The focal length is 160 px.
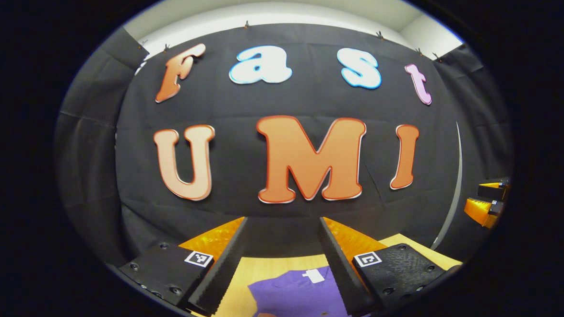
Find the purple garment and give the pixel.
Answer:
(297, 298)

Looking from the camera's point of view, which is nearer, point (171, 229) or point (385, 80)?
point (385, 80)

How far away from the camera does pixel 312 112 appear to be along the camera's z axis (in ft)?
1.592

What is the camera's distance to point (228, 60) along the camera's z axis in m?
0.504

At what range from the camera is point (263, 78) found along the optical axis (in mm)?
495

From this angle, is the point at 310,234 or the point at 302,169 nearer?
the point at 302,169

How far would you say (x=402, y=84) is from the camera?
47.5 centimetres

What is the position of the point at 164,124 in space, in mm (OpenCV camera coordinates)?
(-519, -168, 520)

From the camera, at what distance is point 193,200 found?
534mm

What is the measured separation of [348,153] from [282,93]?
0.326 metres

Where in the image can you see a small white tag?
(313, 275)

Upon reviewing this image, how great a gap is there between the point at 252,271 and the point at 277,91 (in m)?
0.864

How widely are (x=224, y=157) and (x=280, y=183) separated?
21.8 centimetres

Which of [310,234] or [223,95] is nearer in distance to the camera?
[223,95]

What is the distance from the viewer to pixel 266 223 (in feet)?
1.803

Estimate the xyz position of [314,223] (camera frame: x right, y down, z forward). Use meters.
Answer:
(0.129, 0.292, 0.550)

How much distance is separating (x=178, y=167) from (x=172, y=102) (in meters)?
0.334

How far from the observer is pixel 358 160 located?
0.497 m

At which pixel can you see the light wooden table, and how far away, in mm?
(269, 269), 535 mm

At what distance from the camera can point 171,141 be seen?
0.518 m
